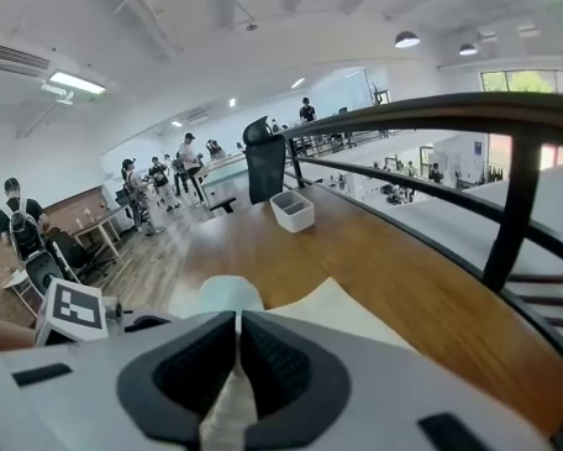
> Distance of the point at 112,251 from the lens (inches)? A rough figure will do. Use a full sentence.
Looking through the camera, the point at 112,251 is about 102 in away.
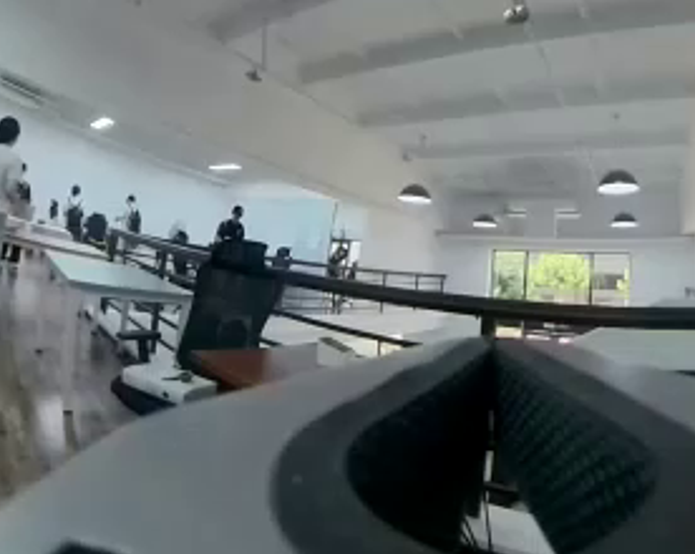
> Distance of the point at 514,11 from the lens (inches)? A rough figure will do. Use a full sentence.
Looking through the camera, the point at 514,11 is about 76 in away.
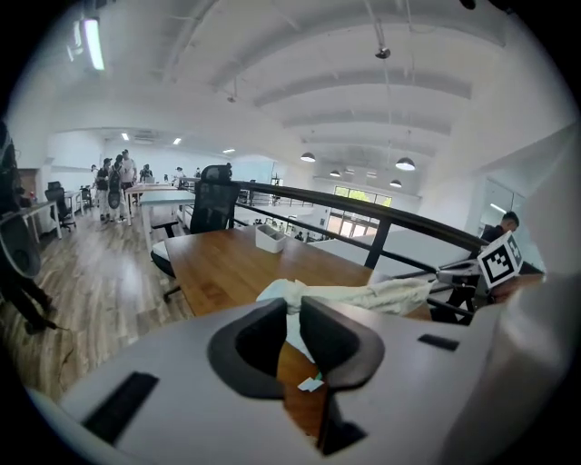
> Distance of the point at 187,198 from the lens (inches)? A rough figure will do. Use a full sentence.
Looking through the camera, the point at 187,198 is about 57 in away.
